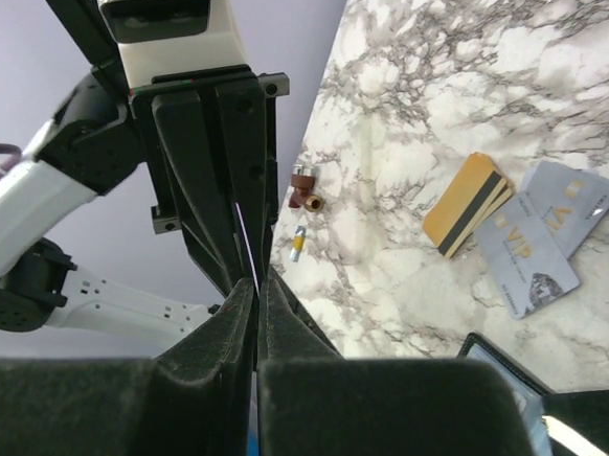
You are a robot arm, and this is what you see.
Q: Fingertips to the thin card at (531, 271), what's the distance? No need to be exact.
A: Approximately 24 centimetres.
